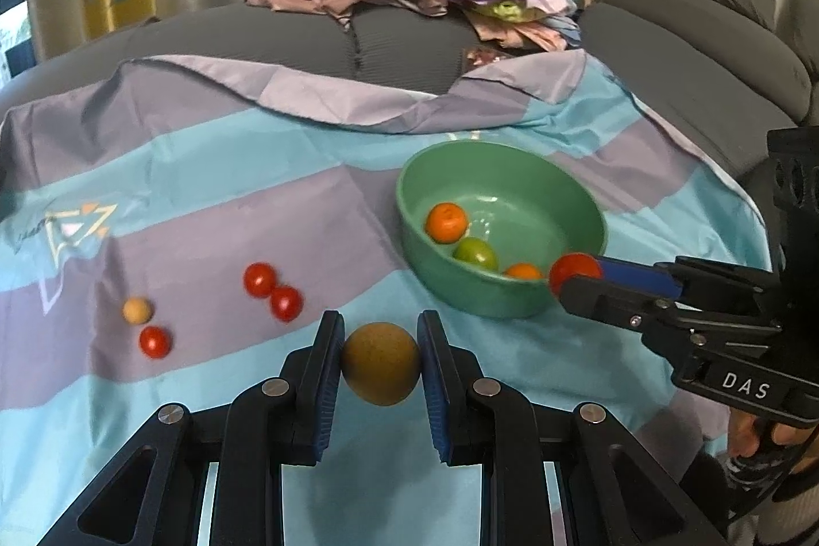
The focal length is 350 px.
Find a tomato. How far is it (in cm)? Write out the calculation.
Position in the image: (259, 280)
Edge pixels: (259, 262), (259, 297)
Size in pixels = 297 - 262 = 35 px
True size ≈ 3.1 cm
Distance from the camera = focal length * true size / size in pixels = 350 * 3.1 / 35 = 31.0 cm
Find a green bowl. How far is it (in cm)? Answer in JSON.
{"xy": [521, 202], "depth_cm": 39.2}
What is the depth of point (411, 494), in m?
0.175
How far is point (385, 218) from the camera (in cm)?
34.9
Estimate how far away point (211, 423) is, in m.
0.067
